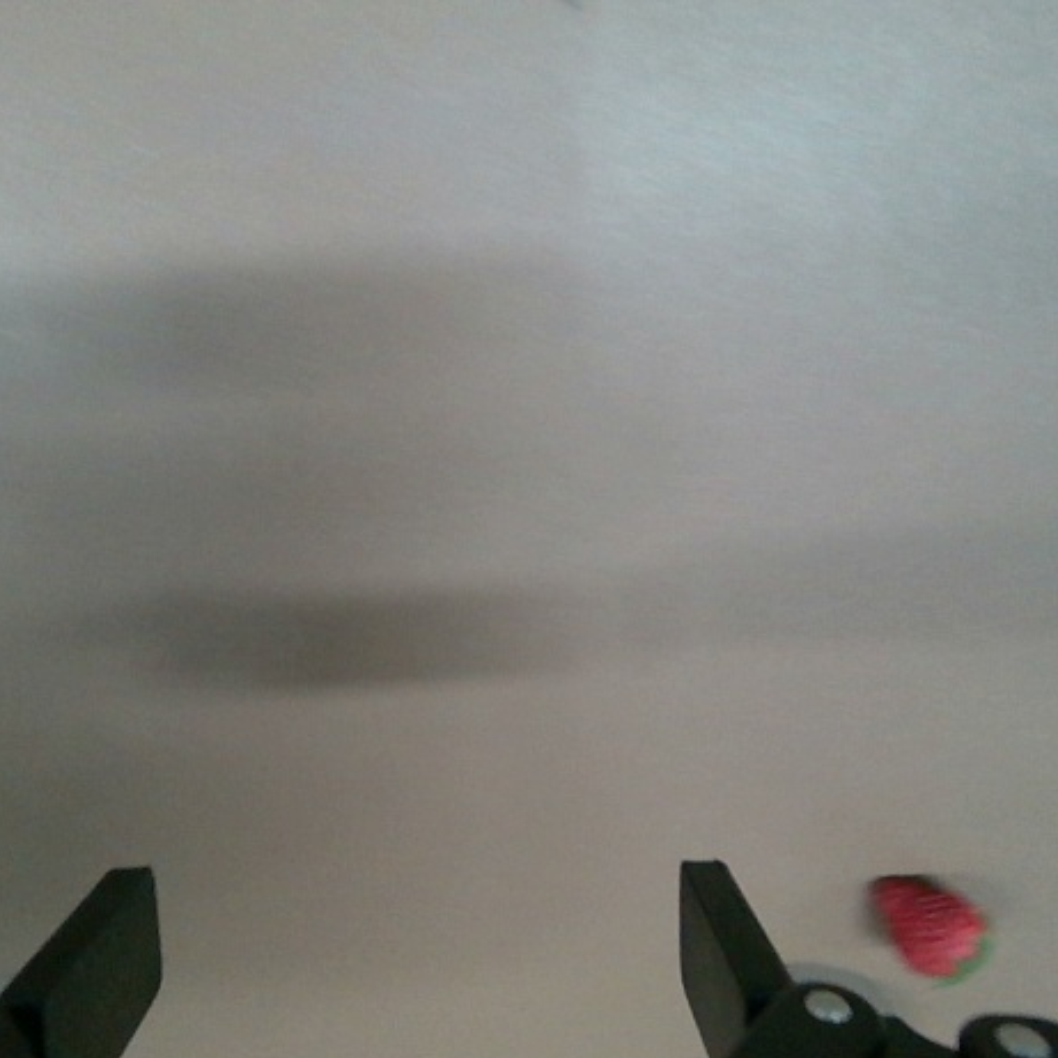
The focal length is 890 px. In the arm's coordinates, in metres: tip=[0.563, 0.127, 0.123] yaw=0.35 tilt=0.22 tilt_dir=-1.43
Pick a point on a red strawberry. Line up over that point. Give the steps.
Red strawberry: pixel (939, 930)
Going straight down, the gripper lands at: (458, 610)
Offset right in the image ≈ 0.165 m
Offset up in the image ≈ -0.114 m
Image right, in the arm's axes = (cos(yaw), sin(yaw)) = (cos(0.35), sin(0.35)) = (0.939, 0.343)
Image up, in the arm's axes = (-sin(yaw), cos(yaw)) = (-0.343, 0.939)
Move = offset right × image right + offset up × image up = 0.165 × (0.939, 0.343) + (-0.114) × (-0.343, 0.939) = (0.194, -0.050) m
New position = tip + move = (0.563, 0.127) + (0.194, -0.050) = (0.757, 0.077) m
Length of the move = √(0.194² + (-0.050)²) = 0.200 m
Lined up before moving (within 0.02 m)? 0.200 ≥ 0.02, so no
